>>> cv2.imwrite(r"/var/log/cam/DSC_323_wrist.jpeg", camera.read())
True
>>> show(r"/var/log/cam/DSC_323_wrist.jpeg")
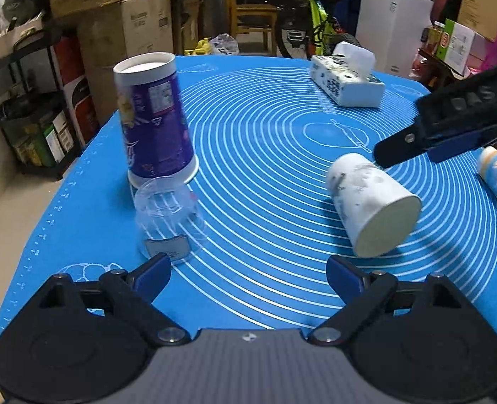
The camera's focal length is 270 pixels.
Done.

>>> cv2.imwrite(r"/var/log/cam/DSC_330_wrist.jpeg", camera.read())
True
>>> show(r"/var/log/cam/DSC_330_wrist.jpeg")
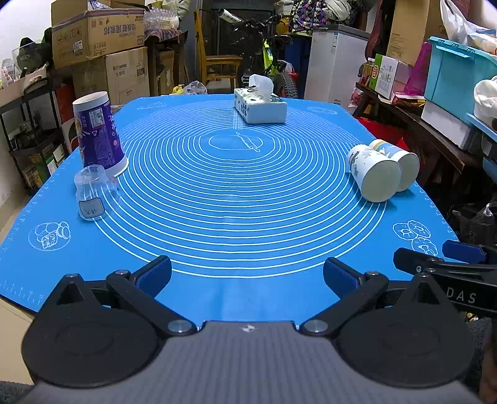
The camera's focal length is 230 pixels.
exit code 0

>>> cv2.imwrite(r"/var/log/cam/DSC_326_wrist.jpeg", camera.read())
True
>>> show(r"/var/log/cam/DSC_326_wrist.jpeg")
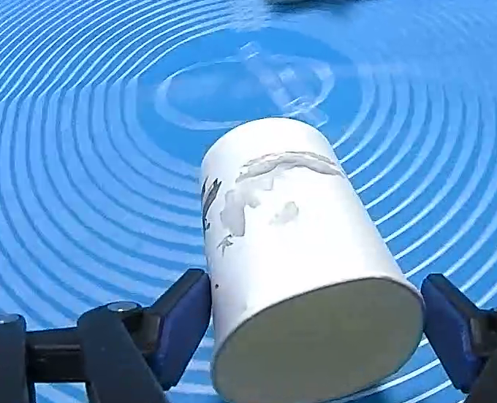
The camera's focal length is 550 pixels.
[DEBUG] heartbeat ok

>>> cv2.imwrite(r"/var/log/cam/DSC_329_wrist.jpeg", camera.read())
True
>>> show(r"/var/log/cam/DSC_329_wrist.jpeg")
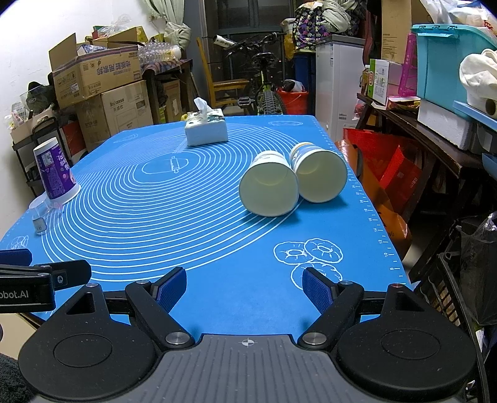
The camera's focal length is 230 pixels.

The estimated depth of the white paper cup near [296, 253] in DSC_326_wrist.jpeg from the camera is 0.130 m.
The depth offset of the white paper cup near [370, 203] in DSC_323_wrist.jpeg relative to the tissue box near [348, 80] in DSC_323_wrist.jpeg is -0.186 m.
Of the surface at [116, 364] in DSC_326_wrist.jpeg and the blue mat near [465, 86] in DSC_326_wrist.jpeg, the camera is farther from the blue mat near [465, 86] in DSC_326_wrist.jpeg.
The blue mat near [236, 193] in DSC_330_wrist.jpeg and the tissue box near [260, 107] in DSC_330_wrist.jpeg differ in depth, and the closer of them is the blue mat.
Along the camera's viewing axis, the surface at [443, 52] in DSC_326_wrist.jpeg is 0.303 m out.
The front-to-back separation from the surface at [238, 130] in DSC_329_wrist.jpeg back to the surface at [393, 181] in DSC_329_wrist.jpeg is 0.157 m.
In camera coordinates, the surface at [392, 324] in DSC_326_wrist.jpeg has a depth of 0.130 m.
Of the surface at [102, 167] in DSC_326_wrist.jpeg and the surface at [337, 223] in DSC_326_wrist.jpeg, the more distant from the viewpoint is the surface at [102, 167] in DSC_326_wrist.jpeg.
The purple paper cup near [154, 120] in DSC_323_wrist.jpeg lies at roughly 0.204 m from the camera.
